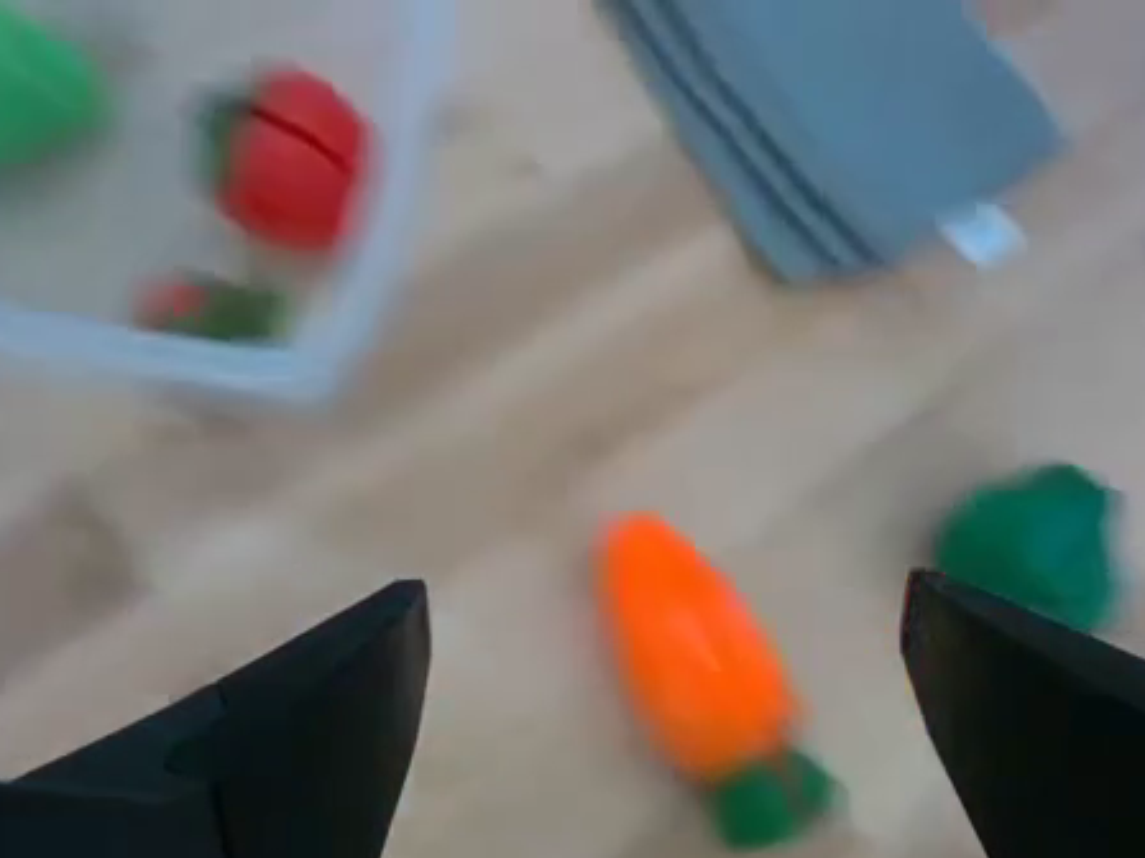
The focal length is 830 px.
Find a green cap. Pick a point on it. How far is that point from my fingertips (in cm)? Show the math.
Where the fingertips would meet: pixel (663, 613), depth ≈ 11.0 cm
Green cap: pixel (768, 803), depth ≈ 20.5 cm
Forward = object depth - fingertip depth = 20.5 - 11.0 = 9.5 cm
Right of the fingertips ≈ 3.5 cm
Down from the fingertips ≈ 6.4 cm
Total distance = √(forward² + right² + down²) = √(9.5² + 3.5² + 6.4²) = 12.0 cm
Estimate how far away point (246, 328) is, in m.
0.232
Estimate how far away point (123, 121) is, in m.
0.237
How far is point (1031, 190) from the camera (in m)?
0.298
